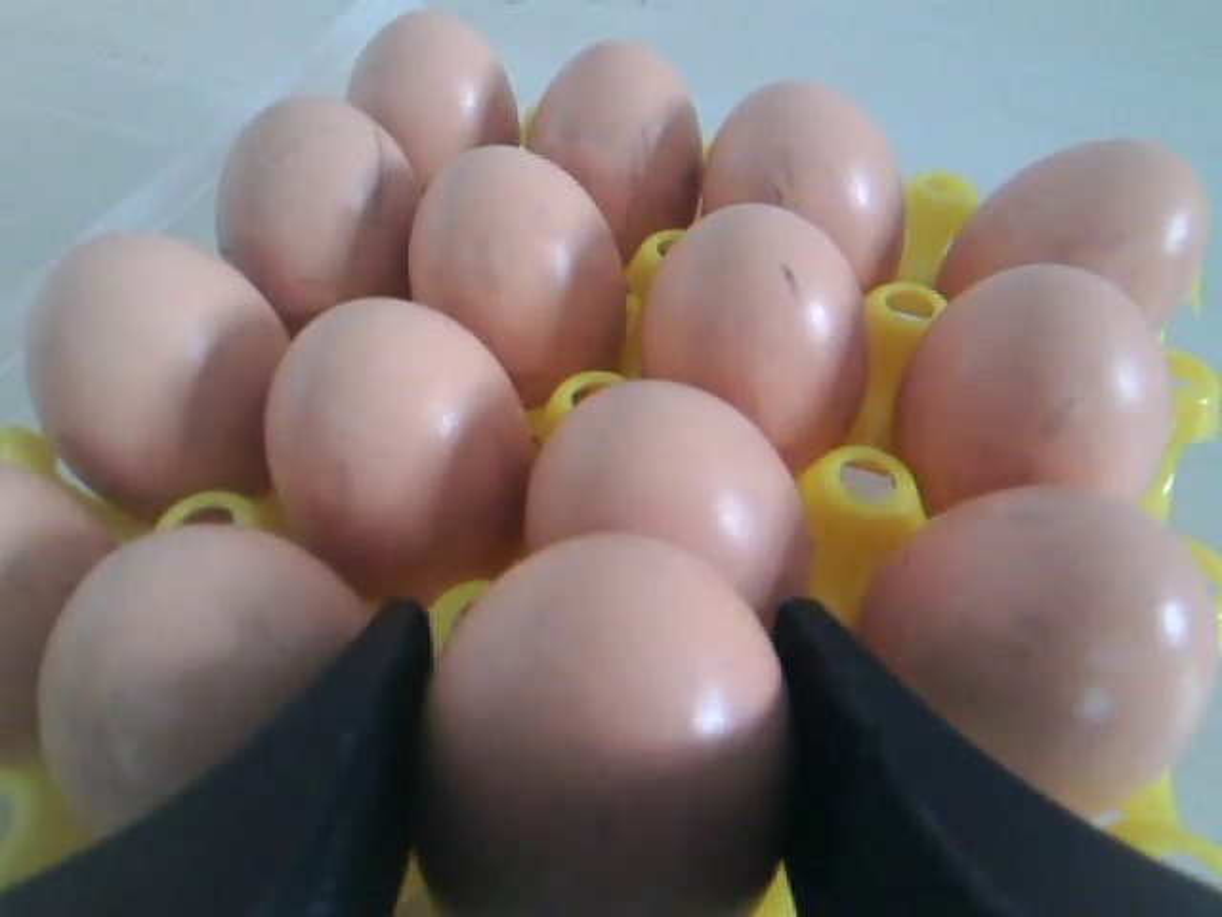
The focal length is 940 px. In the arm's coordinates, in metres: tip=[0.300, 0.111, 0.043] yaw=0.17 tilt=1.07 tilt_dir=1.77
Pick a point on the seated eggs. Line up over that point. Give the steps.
Seated eggs: at (657, 478)
Where the gripper would land: (604, 668)
Error right in the picture: about 0.007 m
Error up in the picture: about 0.018 m
Picture right, in the arm's axes = (cos(yaw), sin(yaw)) = (cos(0.17), sin(0.17)) = (0.986, 0.169)
Picture up, in the arm's axes = (-sin(yaw), cos(yaw)) = (-0.169, 0.986)
Move = error right * picture right + error up * picture up = 0.007 * (0.986, 0.169) + 0.018 * (-0.169, 0.986) = (0.004, 0.019) m
Target = tip + move = (0.300, 0.111) + (0.004, 0.019) = (0.304, 0.130) m
Distance to move = sqrt(0.004^2 + 0.019^2) = 0.019 m
Lined up already (within 0.02 m)? 0.019 < 0.02, so yes
